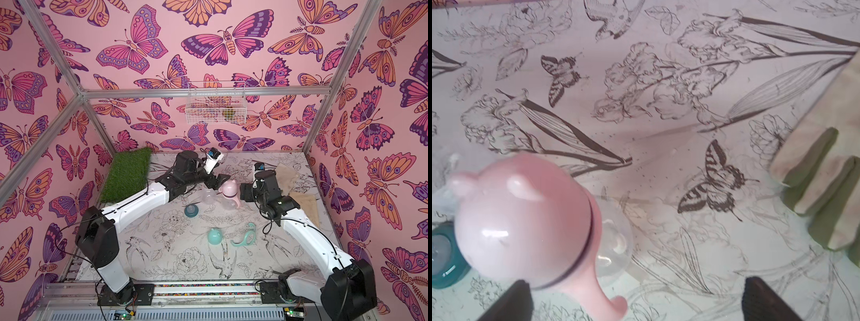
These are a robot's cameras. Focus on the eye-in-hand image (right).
- How far should the end effector advance along its axis to be level with the pale pink eared dome cap at (526,222) in cm?
- 4.0 cm
- Please report the left/right offset of the pale pink eared dome cap at (526,222) from the gripper. [cm]
- Left: 5.6 cm
